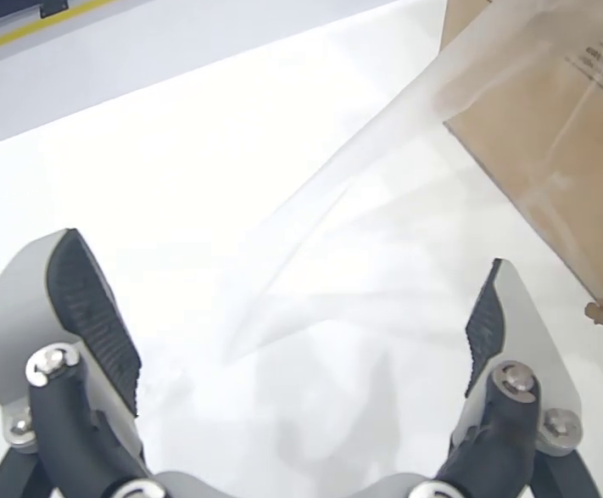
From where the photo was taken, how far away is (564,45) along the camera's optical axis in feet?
0.597

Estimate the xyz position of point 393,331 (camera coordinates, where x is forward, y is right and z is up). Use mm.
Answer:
(237, 53, -48)

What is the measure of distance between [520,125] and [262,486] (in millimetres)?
241

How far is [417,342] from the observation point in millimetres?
232

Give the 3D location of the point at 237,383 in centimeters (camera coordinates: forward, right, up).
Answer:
(23.2, -3.7, -7.7)

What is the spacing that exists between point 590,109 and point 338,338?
0.170m

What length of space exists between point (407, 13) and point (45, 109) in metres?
1.508

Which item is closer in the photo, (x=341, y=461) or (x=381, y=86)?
(x=341, y=461)

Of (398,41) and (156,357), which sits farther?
(398,41)

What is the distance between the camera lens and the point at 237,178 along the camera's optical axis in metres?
0.312

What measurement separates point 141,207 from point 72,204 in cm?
6.3

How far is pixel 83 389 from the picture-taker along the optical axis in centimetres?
7.1

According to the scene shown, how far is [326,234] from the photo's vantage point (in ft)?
0.905

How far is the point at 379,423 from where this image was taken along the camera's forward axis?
21.3cm

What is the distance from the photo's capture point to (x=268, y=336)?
0.801 ft

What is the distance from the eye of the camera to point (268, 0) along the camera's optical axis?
1635 mm

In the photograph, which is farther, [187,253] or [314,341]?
[187,253]

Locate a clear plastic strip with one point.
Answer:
(500, 47)
